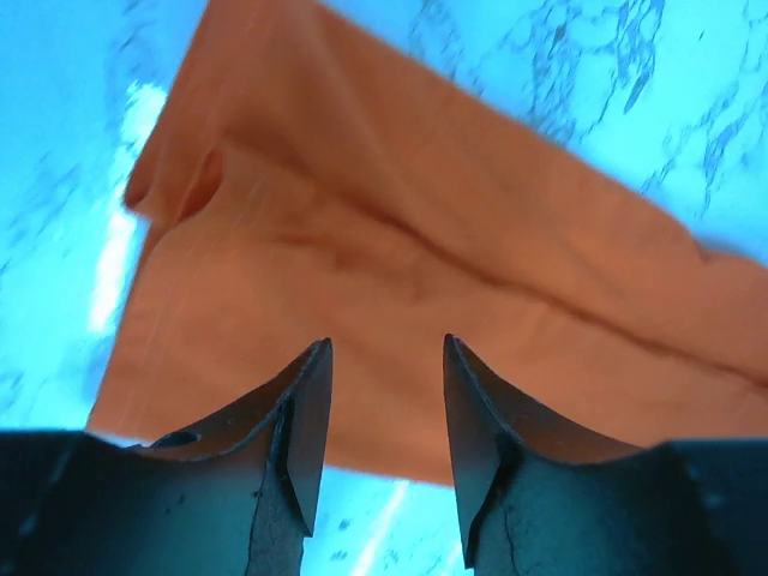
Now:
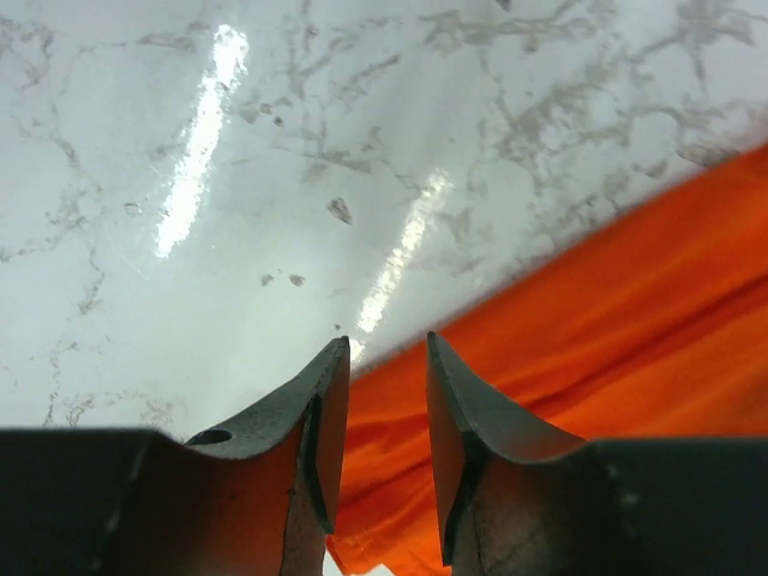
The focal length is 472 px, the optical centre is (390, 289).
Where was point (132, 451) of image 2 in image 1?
on the gripper
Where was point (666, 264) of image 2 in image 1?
hidden
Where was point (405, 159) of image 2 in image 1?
hidden
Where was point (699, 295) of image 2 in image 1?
hidden
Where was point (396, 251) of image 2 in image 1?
hidden
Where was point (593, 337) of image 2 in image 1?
hidden
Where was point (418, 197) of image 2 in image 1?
hidden
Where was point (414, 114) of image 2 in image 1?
hidden
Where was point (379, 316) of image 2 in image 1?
hidden
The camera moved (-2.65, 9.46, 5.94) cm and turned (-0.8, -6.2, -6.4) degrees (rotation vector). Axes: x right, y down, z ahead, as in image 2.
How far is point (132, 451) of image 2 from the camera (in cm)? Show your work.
In image 1: it moves with the camera, so can't triangulate
Depth by eye ≈ 3.4 cm
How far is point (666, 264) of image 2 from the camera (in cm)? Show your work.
In image 1: hidden, so can't triangulate
Depth by eye ≈ 19.8 cm
